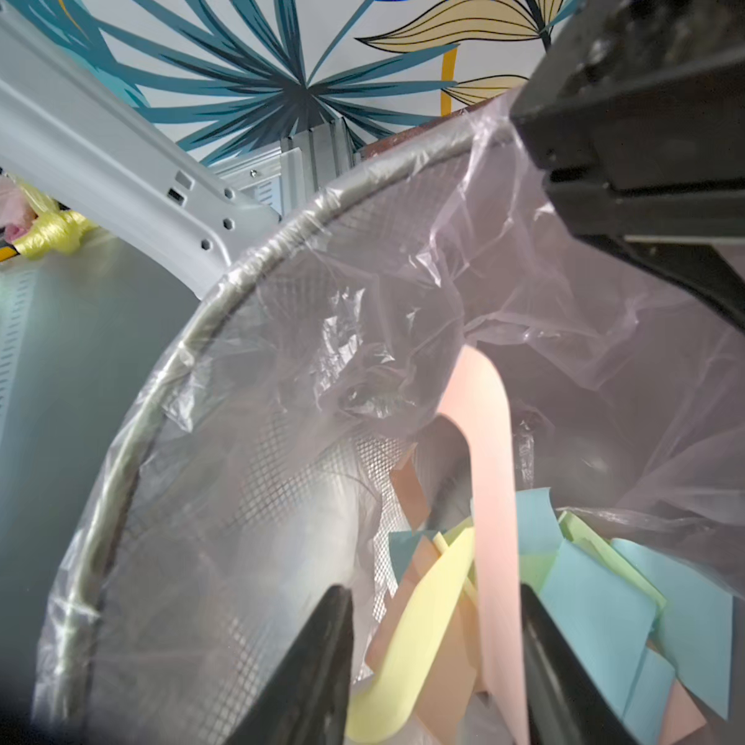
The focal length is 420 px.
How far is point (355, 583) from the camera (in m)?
0.204
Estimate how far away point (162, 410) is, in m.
0.111
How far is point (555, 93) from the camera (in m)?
0.079
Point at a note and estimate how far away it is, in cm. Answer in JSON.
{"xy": [695, 632], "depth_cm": 20.3}
